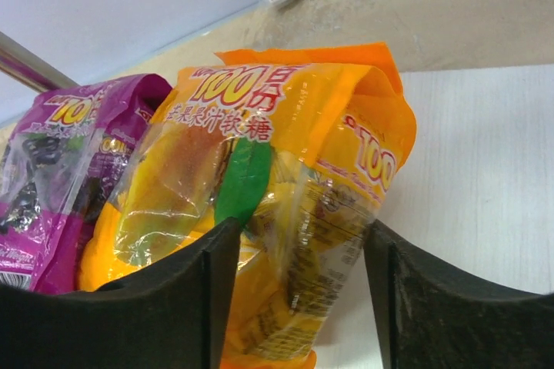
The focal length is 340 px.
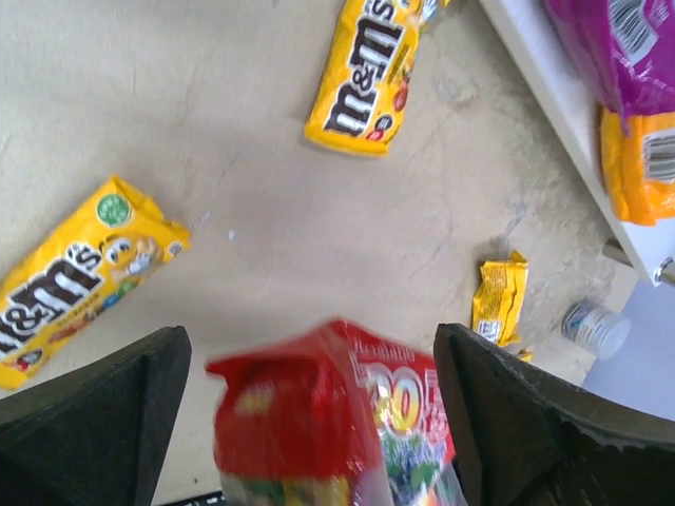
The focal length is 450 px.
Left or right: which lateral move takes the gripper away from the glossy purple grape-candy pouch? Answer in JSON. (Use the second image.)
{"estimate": "left"}
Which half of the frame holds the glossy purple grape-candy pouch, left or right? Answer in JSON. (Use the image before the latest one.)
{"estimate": "left"}
